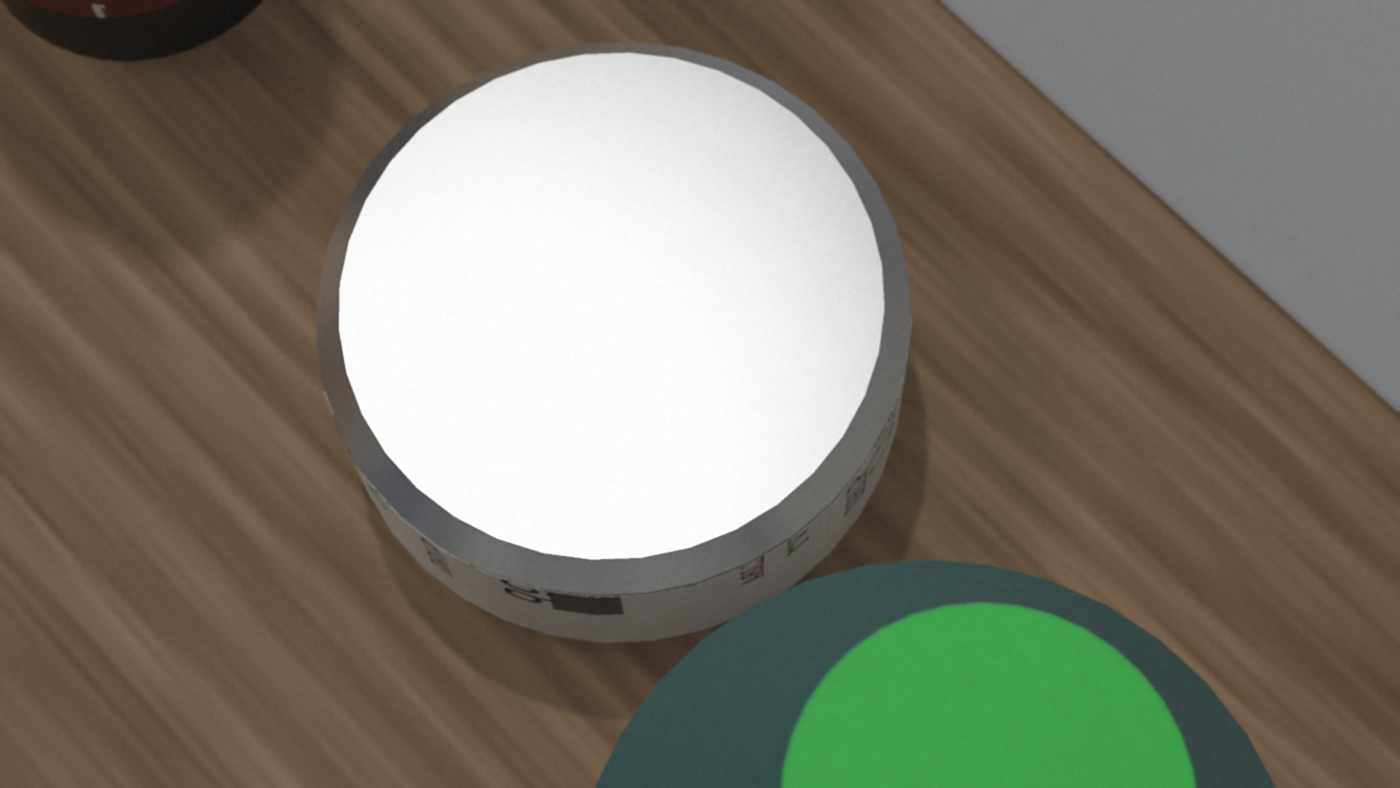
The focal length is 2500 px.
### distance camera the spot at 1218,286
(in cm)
38.9 centimetres or so.

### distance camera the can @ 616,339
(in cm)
35.1 centimetres or so.

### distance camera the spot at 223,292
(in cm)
39.3 centimetres or so.

